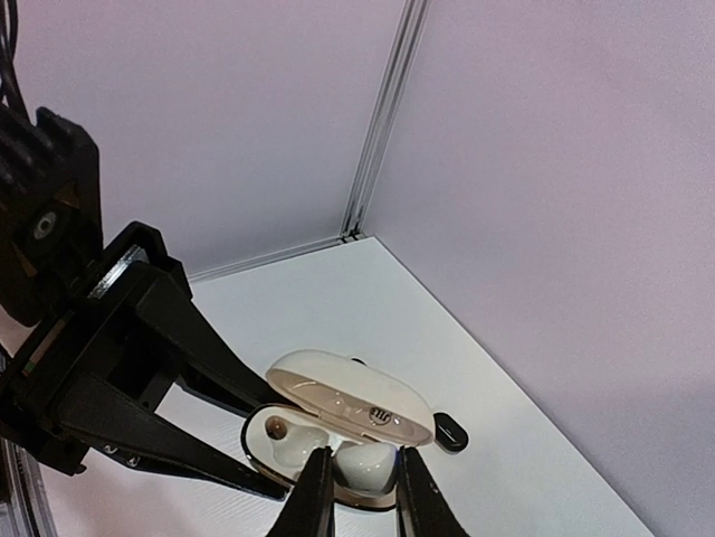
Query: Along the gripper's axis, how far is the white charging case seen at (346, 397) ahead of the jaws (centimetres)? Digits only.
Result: 2.0
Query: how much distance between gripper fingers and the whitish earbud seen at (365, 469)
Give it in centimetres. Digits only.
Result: 0.8
